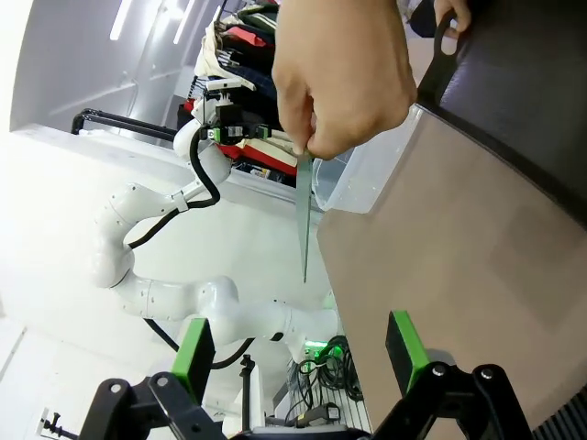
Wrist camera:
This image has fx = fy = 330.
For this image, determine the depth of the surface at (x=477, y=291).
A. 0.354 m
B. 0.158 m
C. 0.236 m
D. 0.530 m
A
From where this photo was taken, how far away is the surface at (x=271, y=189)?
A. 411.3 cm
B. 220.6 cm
B
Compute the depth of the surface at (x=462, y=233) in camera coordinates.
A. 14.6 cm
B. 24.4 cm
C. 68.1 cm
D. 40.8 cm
D
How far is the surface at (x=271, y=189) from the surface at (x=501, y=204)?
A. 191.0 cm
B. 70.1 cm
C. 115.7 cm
A
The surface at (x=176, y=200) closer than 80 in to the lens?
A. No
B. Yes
B
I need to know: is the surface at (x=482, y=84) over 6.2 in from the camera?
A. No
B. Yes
B
